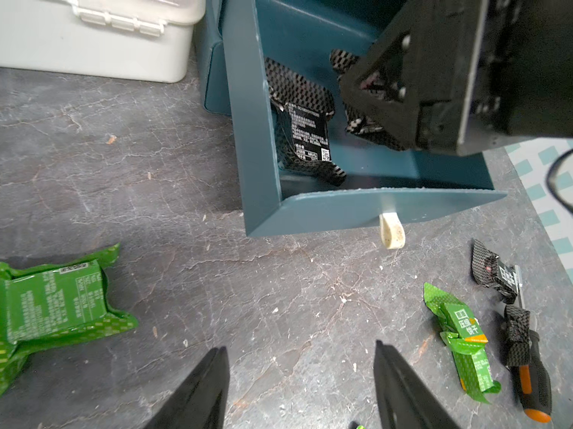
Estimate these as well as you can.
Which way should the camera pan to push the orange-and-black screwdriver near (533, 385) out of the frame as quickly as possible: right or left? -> Left.
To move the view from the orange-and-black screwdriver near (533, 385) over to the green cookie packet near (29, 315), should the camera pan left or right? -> Left.
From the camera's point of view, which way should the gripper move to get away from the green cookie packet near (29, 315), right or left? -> Right.
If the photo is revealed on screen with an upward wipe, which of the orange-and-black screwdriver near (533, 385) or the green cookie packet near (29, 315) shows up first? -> The orange-and-black screwdriver.
